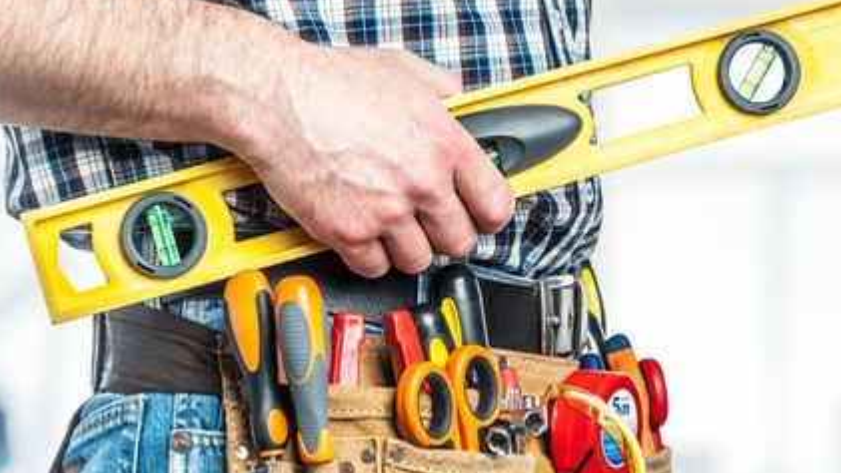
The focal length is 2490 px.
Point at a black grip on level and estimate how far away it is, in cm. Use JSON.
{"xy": [522, 132], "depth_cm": 148.6}
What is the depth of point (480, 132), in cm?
147.7
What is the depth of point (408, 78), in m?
1.443
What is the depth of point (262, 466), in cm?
143.8
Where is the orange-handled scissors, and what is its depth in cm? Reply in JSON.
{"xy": [450, 400], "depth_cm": 149.1}
